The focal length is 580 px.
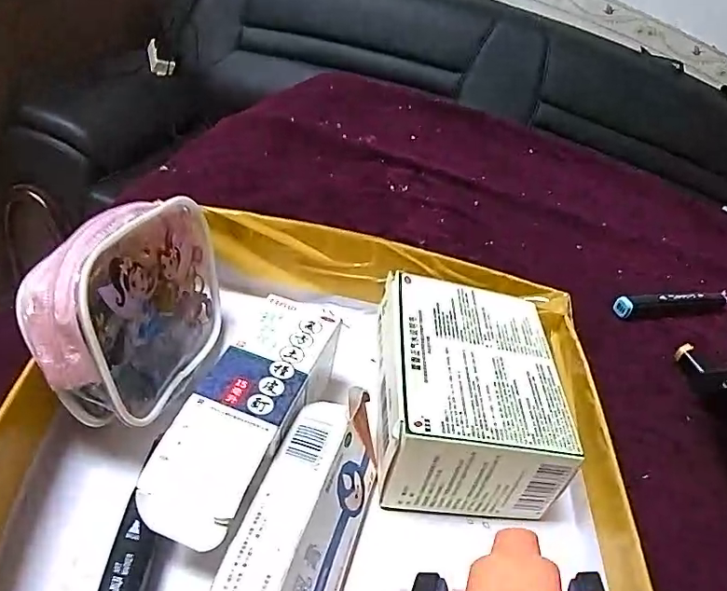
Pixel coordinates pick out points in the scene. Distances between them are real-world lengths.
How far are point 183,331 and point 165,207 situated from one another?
0.050m

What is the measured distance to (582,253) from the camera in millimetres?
431

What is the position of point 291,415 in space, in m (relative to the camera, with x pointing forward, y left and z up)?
(0.197, 0.026, -0.040)

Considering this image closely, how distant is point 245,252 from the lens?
0.287m

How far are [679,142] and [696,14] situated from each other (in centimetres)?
45.6

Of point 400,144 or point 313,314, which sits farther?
point 400,144

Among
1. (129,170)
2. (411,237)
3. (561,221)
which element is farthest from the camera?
(129,170)

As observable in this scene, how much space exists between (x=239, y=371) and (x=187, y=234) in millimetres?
71

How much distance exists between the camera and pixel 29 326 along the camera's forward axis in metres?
0.176

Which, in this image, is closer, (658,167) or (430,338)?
(430,338)

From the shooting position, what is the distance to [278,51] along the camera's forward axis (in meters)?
1.418

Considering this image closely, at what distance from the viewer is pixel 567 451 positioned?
18.9cm

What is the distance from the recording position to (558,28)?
1.386 metres

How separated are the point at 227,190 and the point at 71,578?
275mm

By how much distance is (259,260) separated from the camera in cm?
29.0

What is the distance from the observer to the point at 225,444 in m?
0.177

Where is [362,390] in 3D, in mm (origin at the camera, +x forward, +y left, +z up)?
(222, 1, -36)

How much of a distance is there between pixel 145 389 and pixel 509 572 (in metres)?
0.147

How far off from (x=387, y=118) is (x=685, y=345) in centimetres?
37.8

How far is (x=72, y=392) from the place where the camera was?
0.603ft

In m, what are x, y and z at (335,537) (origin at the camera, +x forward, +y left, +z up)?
(0.179, 0.012, -0.079)

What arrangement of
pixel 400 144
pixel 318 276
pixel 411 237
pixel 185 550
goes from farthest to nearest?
pixel 400 144
pixel 411 237
pixel 318 276
pixel 185 550

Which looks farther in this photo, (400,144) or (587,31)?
(587,31)
